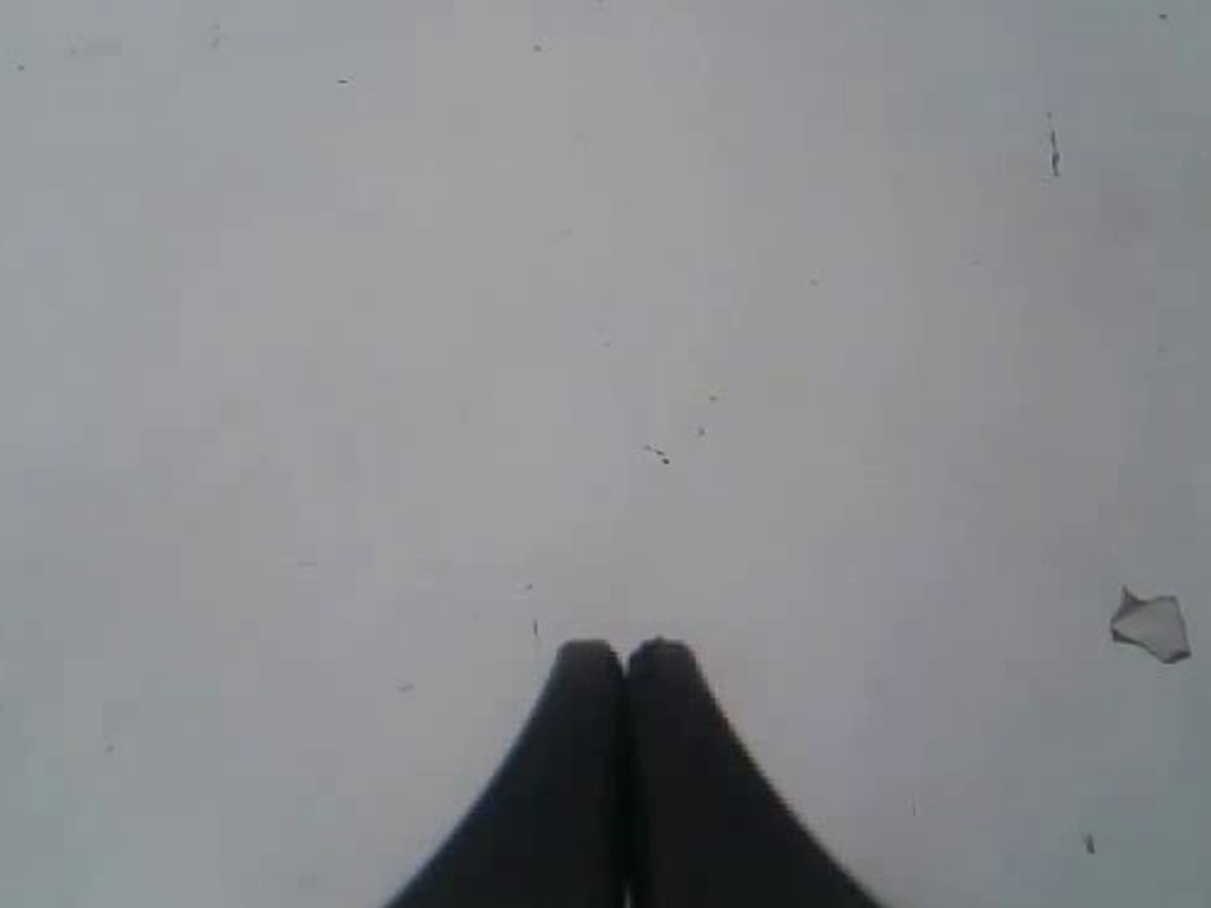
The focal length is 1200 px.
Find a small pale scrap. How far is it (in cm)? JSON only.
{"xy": [1153, 623], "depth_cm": 32.5}
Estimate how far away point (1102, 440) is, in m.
0.37
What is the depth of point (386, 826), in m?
0.27
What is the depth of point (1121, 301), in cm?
41.2
